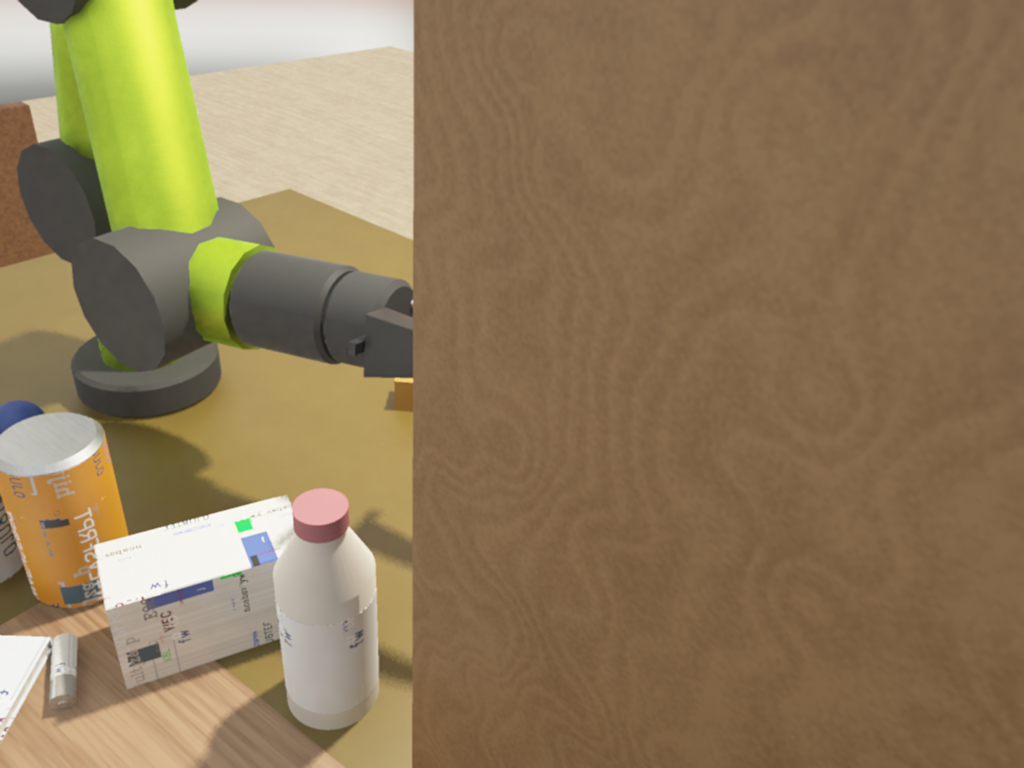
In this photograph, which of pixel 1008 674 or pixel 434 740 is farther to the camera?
pixel 434 740

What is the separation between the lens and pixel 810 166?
0.607 feet

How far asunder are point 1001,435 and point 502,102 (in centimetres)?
15.7

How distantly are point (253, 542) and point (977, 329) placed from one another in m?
0.470

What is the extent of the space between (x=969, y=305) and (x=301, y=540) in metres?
0.371

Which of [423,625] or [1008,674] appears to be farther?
[423,625]

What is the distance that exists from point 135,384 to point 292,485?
0.590ft

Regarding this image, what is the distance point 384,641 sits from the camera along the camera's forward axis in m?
0.578

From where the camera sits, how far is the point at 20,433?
545 mm

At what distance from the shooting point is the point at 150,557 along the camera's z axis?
0.530 m

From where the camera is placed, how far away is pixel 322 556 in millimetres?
460

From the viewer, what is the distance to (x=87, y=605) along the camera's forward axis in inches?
22.87

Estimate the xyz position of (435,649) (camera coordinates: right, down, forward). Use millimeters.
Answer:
(-36, 124, 401)

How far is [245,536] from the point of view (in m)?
0.551

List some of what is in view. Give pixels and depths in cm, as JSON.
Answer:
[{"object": "can", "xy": [60, 504], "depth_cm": 53.4}, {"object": "box", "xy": [194, 589], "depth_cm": 51.7}]

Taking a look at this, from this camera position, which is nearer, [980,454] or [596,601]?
[980,454]

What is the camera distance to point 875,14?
16.5 cm

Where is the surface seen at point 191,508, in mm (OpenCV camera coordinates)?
(-254, 99, 678)
